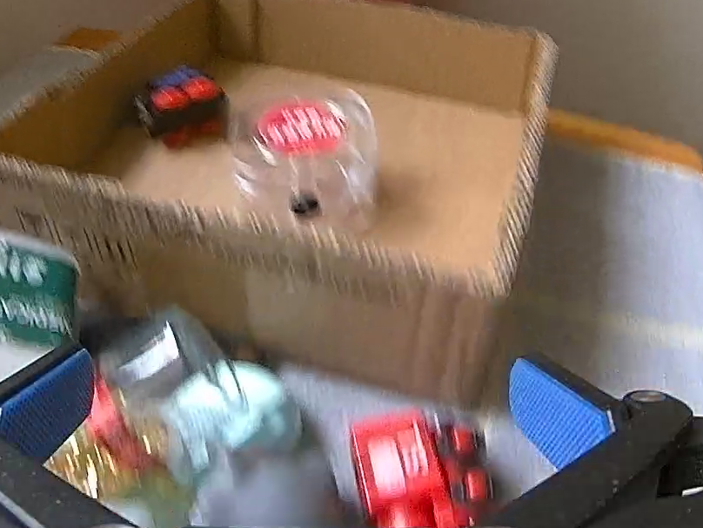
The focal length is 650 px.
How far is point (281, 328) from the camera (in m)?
0.268
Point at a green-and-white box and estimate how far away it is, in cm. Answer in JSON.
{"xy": [4, 303], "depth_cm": 25.1}
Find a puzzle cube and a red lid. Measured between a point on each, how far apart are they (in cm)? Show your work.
Puzzle cube: pixel (179, 105), depth ≈ 37.6 cm
Red lid: pixel (302, 126), depth ≈ 33.2 cm
Gap across the image ≈ 7.5 cm
Depth gap = 37.6 − 33.2 = 4.4 cm
Total distance = √(gap across the image² + depth gap²) = √(7.5² + 4.4²) = 8.7 cm
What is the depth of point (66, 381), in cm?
11.7
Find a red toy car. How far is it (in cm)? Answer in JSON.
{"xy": [418, 469], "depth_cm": 21.8}
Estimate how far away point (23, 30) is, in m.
0.599
